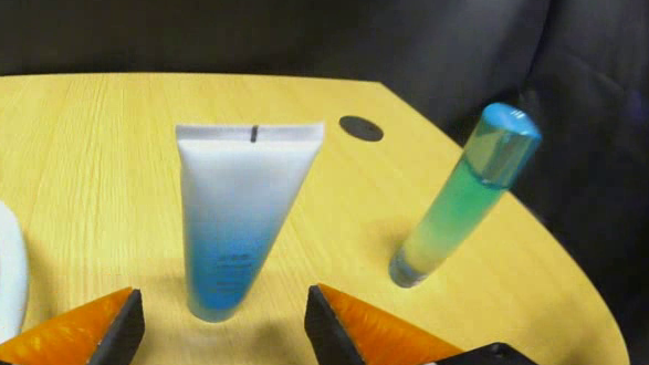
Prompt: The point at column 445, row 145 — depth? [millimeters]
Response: 391 mm, roughly.

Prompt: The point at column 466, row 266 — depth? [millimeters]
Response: 256 mm, roughly.

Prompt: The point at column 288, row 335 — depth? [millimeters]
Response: 168 mm, roughly.

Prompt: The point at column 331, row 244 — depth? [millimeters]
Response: 225 mm, roughly.

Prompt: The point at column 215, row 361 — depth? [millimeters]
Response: 142 mm, roughly.

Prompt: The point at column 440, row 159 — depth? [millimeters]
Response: 360 mm, roughly.

